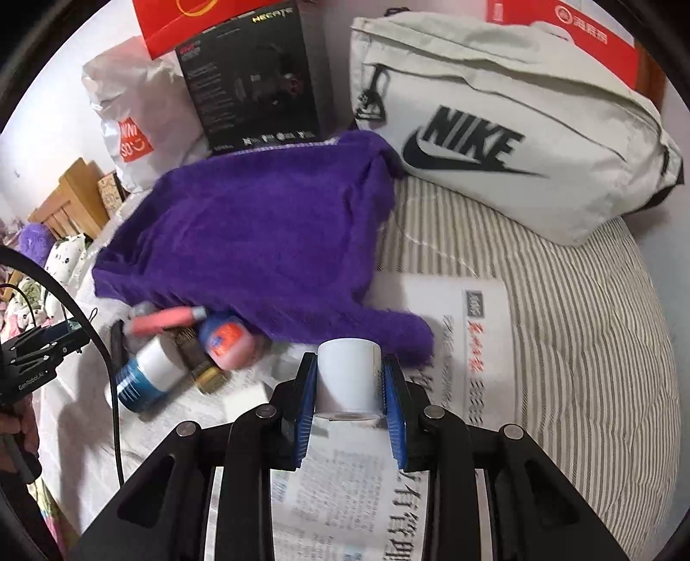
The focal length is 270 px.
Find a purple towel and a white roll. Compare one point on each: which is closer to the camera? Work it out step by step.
Purple towel: at (269, 236), depth ≈ 23.7 cm
White roll: at (348, 378), depth ≈ 9.8 cm
Compare the depths: 9.8 < 23.7
Answer: white roll
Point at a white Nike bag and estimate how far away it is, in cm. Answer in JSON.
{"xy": [509, 118], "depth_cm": 15.6}
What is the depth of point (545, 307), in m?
0.172
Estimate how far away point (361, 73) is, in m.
0.214
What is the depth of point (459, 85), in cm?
16.7
